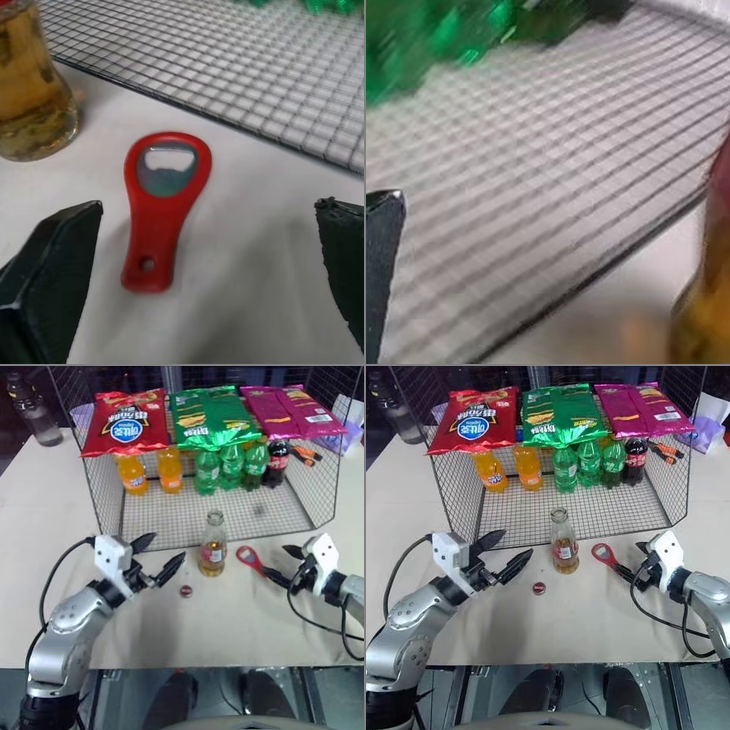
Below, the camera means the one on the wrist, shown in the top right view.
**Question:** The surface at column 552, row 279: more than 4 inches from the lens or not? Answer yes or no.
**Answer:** yes

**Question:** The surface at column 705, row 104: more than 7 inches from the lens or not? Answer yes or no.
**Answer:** yes

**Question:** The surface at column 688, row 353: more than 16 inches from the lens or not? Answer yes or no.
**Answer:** no

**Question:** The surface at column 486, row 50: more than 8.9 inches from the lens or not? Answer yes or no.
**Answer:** yes

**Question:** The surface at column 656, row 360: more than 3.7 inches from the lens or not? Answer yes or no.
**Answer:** yes

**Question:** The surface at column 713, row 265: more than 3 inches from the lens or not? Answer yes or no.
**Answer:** yes

